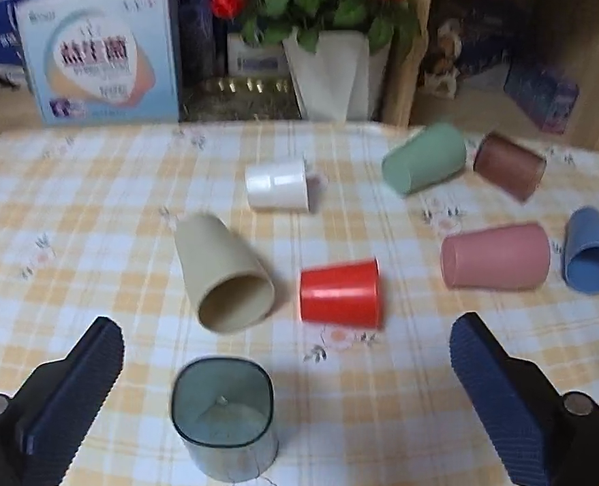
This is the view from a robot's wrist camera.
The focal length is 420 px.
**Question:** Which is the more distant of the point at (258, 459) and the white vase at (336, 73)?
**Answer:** The white vase at (336, 73)

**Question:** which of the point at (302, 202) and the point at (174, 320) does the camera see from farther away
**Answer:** The point at (302, 202)

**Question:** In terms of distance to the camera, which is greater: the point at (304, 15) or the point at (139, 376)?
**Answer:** The point at (304, 15)

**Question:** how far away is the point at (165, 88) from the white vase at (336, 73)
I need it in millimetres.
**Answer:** 286 mm

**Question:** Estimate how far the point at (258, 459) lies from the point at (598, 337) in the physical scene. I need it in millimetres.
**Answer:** 376 mm

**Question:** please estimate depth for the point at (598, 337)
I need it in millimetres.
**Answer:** 370 mm

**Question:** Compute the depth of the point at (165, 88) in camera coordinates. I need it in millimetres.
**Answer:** 631 mm

